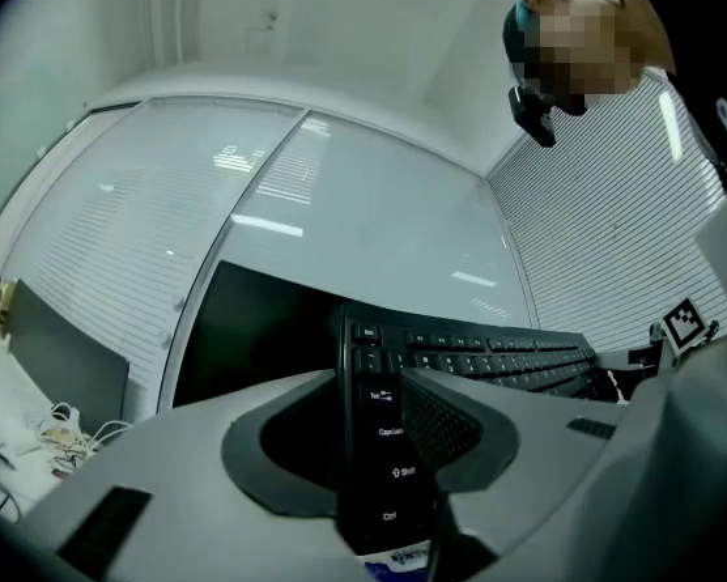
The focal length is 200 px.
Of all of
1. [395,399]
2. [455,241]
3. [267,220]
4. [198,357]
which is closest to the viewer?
[395,399]

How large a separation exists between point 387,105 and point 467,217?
2.993ft

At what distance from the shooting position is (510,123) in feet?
2.73

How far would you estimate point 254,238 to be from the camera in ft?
1.75

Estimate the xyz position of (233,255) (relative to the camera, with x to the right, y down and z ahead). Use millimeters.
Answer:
(-367, -93, 497)

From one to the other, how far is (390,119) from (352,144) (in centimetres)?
46.9

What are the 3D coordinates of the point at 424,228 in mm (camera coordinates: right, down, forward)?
(245, -252, 746)

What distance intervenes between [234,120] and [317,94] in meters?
0.57

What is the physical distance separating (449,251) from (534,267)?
0.52 meters

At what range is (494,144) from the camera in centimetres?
98.6

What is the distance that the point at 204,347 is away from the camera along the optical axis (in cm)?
21.0

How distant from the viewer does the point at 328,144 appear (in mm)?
810

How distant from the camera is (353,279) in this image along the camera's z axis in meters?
0.57

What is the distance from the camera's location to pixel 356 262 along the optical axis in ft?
1.96

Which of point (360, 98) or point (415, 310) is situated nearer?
point (415, 310)

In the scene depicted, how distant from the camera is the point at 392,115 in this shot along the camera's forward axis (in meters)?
1.00

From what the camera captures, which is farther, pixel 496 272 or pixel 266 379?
pixel 496 272
